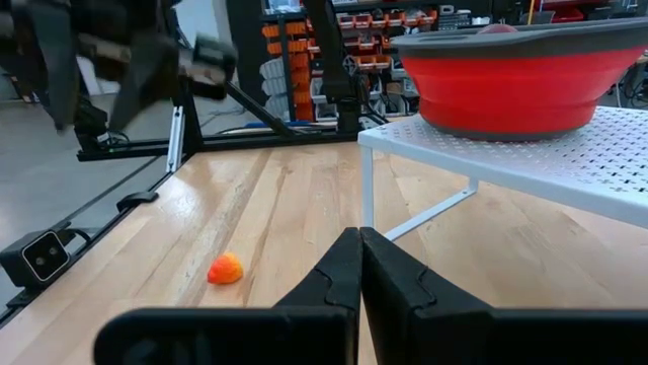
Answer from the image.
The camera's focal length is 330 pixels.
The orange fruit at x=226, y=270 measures 1.3 inches across.
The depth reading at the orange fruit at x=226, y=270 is 13.2 inches.
